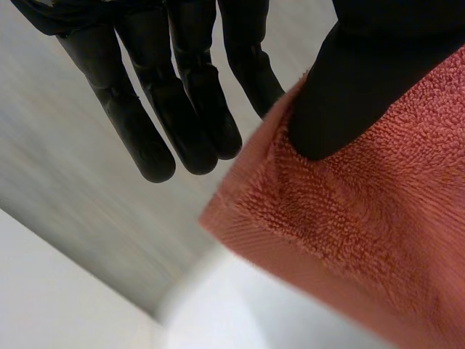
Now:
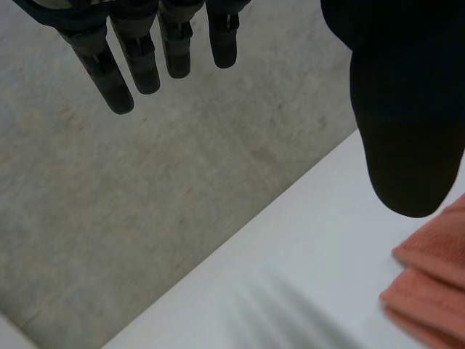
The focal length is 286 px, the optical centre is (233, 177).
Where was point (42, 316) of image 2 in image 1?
[110, 256]
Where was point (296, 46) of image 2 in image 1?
out of view
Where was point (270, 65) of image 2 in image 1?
out of view
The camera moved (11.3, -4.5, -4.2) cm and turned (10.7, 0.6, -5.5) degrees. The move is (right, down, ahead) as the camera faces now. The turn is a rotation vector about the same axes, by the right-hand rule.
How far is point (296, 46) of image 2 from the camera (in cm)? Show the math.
Same point in image 1: out of view, so can't triangulate
Estimated depth ≈ 68.7 cm
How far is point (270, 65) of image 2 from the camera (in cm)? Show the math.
Same point in image 1: out of view, so can't triangulate
Estimated depth ≈ 67.0 cm
